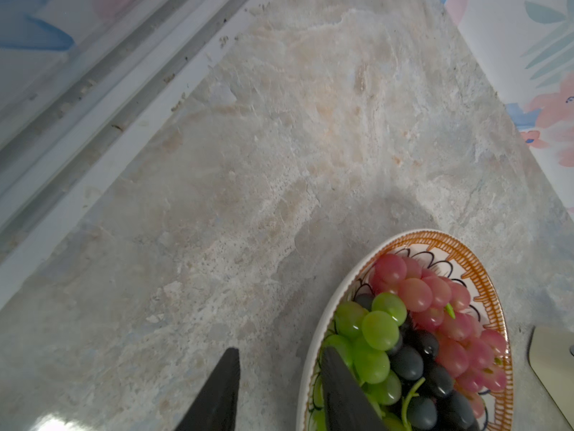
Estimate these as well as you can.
how much further forward from the gripper tips to the grape bowl at (479, 271)
~8.8 centimeters
In which direction and by how much should the end effector translate sideways to align with the grape bowl at (479, 271)?
Right 15.5 centimeters
